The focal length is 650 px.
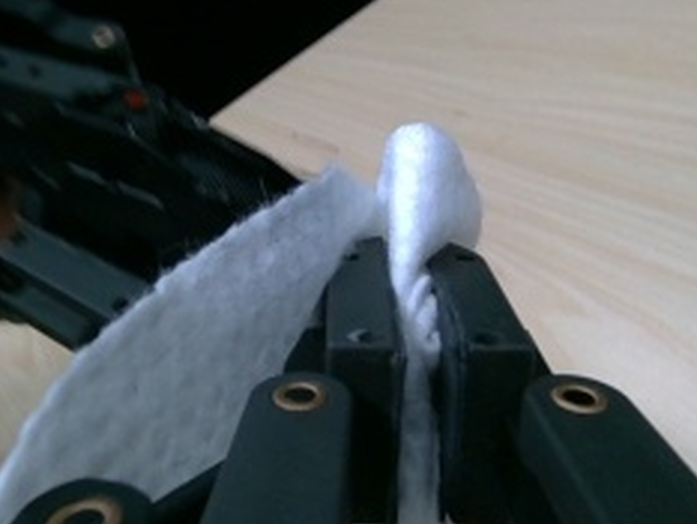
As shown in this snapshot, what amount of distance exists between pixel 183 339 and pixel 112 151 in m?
0.077

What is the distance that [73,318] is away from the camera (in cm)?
12.1

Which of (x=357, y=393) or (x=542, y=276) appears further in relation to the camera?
(x=542, y=276)

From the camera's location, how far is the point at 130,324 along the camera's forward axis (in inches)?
3.39

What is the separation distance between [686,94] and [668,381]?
16.3 centimetres

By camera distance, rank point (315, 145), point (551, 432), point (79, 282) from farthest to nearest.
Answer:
point (315, 145) > point (79, 282) > point (551, 432)

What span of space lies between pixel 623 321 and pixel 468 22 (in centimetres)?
30.4

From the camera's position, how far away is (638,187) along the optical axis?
0.273 metres

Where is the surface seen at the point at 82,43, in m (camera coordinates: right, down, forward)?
(-0.063, -0.052, 0.151)

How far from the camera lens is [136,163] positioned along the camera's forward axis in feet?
0.481

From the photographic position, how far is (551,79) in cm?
36.1

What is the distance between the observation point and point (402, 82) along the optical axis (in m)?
0.436

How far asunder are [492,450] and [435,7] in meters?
0.490

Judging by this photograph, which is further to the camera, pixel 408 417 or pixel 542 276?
pixel 542 276

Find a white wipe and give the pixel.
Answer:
[195, 363]

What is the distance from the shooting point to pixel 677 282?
0.757ft

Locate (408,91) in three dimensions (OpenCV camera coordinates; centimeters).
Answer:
(3.9, -11.1, 42.2)

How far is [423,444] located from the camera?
0.086 meters
